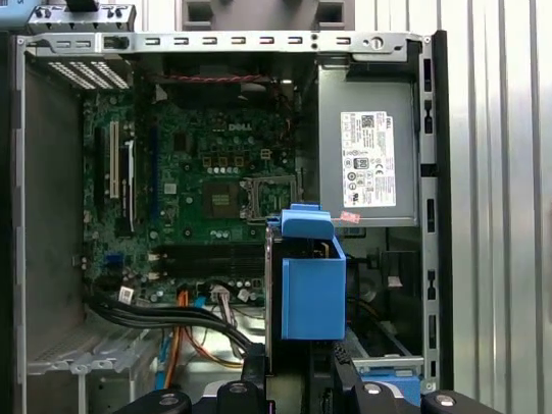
[request] What is the depth value of the disk at x=311, y=279, in inches? Format: JSON
[reply] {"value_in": 5.0}
[request] camera to the point at x=439, y=354 distance pls
In inches, please. Format: JSON
[reply] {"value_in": 12.5}
[request] What depth would a depth sensor at the camera report for the point at x=332, y=380, in inches? Format: JSON
[reply] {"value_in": 5.1}
[request] distance the disk at x=311, y=279 and the point at x=444, y=66
In inches, please. Format: JSON
[reply] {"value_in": 10.2}
[request] What is the distance between the point at x=332, y=380 and the point at x=439, y=354, measured point to point, in inches? Format: JSON
[reply] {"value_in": 8.9}
